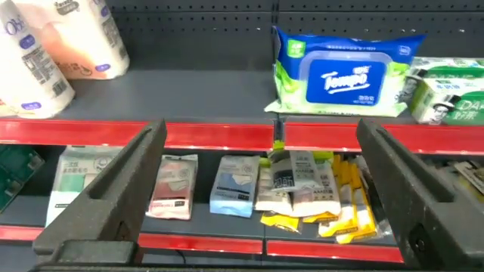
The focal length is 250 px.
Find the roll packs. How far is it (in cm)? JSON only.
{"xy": [65, 45], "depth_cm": 40.9}
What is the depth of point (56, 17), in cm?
37.5
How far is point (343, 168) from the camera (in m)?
0.744
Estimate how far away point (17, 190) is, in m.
0.775
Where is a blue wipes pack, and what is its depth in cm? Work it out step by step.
Location: (344, 72)
Edge pixels: (274, 69), (405, 77)
Span in pixels = √((405 − 274)² + (77 − 69)²) = 131 px
Actual span ≈ 16.8 cm
Distance = focal length × actual span ÷ span in pixels = 250 × 16.8 ÷ 131 = 32.1 cm
